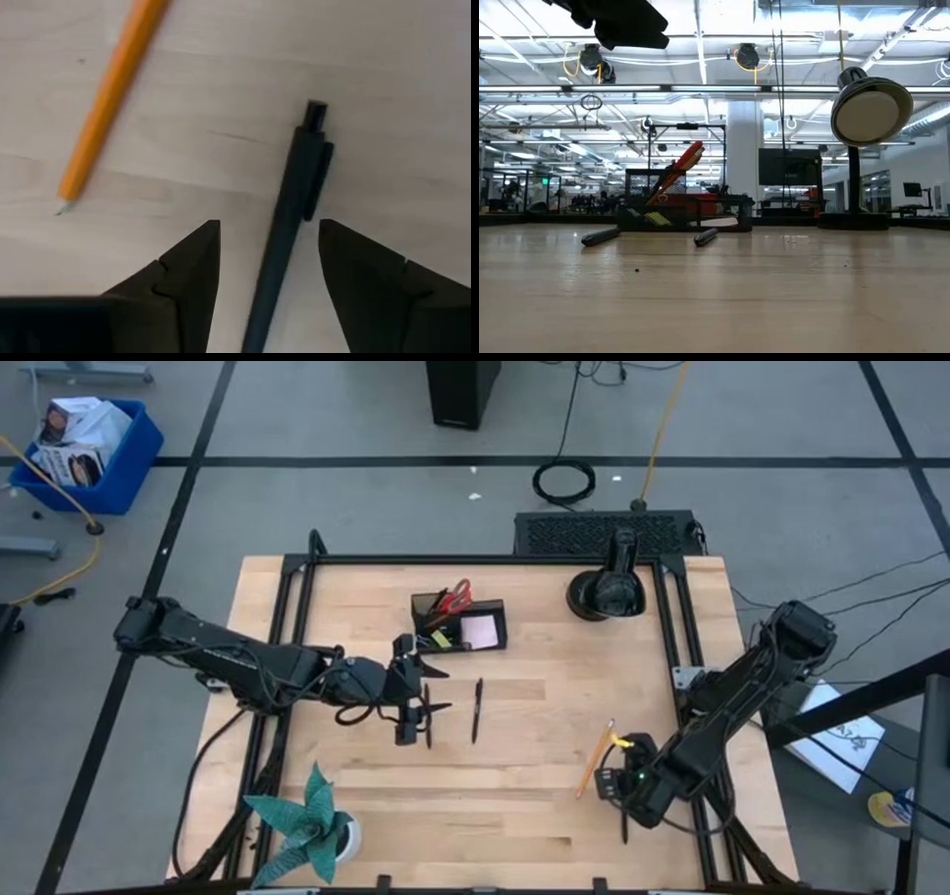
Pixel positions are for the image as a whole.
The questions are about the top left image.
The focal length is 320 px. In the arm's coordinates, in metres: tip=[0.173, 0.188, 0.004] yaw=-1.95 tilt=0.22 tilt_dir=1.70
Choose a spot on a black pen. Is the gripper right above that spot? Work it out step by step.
Black pen: pixel (288, 215)
Where the gripper would land: (272, 213)
Offset right in the picture: about 0.006 m
Offset up in the picture: about 0.000 m
Picture right, in the arm's axes = (cos(yaw), sin(yaw)) = (cos(-1.95), sin(-1.95)) = (-0.370, -0.929)
Picture up, in the arm's axes = (-sin(yaw), cos(yaw)) = (0.929, -0.370)
Move = offset right * picture right + offset up * picture up = 0.006 * (-0.370, -0.929) + 0.000 * (0.929, -0.370) = (-0.002, -0.006) m
Goal = tip + move = (0.173, 0.188) + (-0.002, -0.006) = (0.171, 0.182) m
Length of the move = sqrt((-0.002)^2 + (-0.006)^2) = 0.006 m
Lined up (within 0.02 m)? 0.006 < 0.02, so yes
